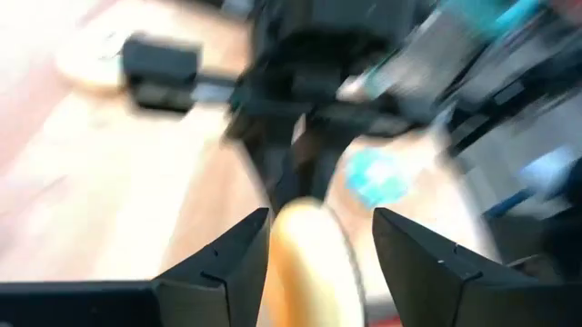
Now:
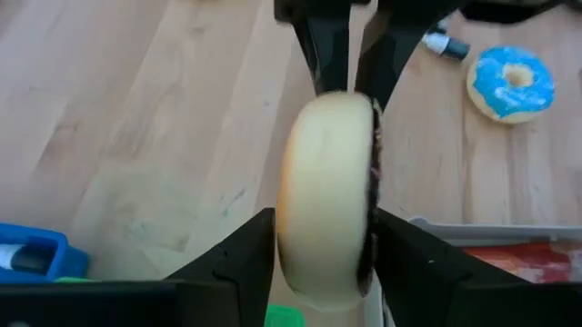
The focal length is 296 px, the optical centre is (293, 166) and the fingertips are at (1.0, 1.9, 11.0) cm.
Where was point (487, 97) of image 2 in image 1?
[358, 193]
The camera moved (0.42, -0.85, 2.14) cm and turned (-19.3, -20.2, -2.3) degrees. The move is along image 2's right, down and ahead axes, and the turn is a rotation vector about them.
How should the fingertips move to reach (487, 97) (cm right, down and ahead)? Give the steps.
In image 1: (358, 193)
Lens distortion: small
Without the rotation = (358, 193) rotated by (19.3, 20.2, 2.3) degrees = (488, 92)
Parallax in y = 92 - 97 = -5 px, too small to triangulate
Depth ~ 28.9 cm
Right of the camera ~ 19.2 cm
Down from the camera ~ -6.9 cm
Offset = (right, down, depth) - fingertips = (19.2, -6.9, 28.9) - (1.0, 1.9, 11.0) = (18.2, -8.8, 17.9) cm
Between the fingers? no
